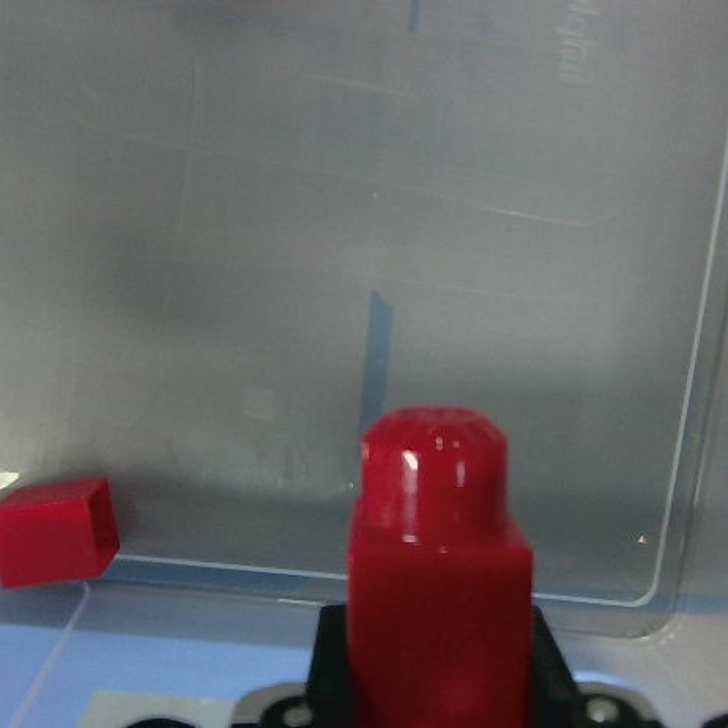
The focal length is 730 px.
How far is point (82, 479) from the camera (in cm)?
30.5
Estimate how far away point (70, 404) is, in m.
0.301
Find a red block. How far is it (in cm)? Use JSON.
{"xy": [49, 534], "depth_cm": 27.2}
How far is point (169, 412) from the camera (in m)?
0.305
